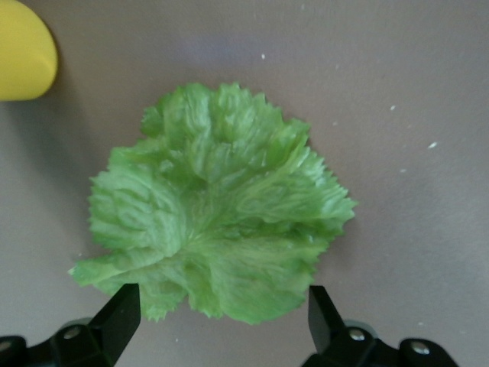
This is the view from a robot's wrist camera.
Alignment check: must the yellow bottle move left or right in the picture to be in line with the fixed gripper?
right
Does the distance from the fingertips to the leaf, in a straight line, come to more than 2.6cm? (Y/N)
Y
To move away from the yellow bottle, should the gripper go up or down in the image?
down
